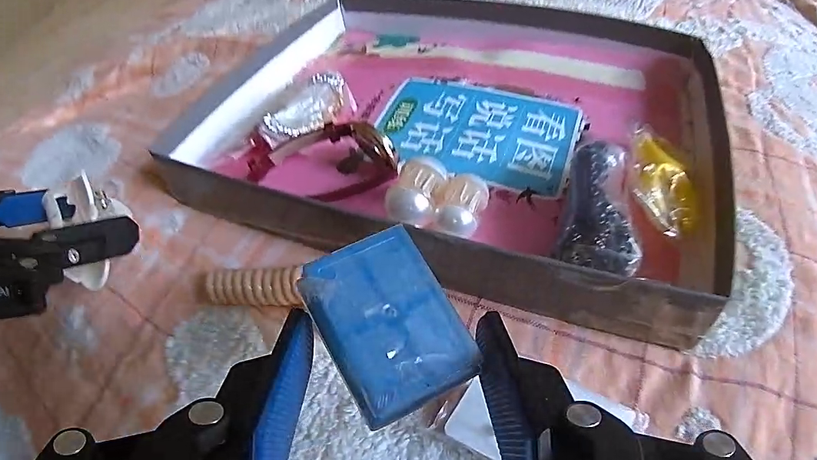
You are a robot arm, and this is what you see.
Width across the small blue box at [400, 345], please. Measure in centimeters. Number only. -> 3.1
